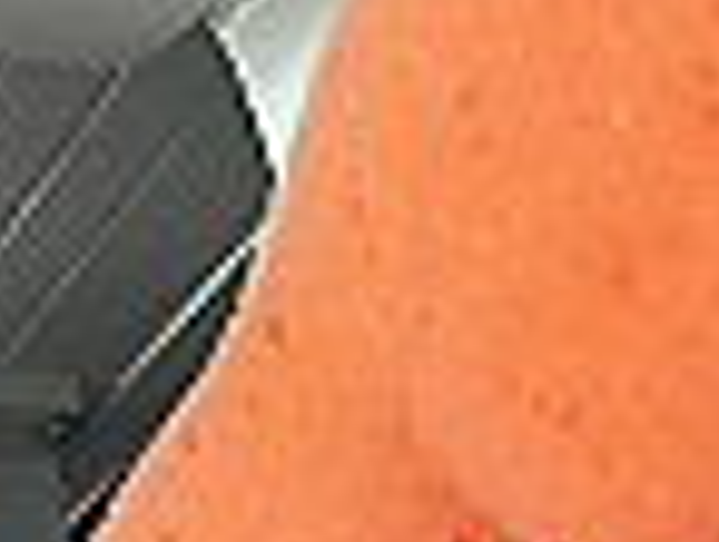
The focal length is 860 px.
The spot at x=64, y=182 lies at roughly 748 millimeters from the camera.
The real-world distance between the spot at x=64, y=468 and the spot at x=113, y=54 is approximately 848 millimeters.
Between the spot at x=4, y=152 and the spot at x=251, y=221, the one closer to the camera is the spot at x=4, y=152.
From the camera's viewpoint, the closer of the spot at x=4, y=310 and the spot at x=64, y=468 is the spot at x=4, y=310.
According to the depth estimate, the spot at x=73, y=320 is 923 millimeters from the camera.
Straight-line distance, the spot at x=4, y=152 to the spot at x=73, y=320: 270 millimeters.
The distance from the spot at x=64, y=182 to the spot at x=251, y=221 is 206 millimeters.
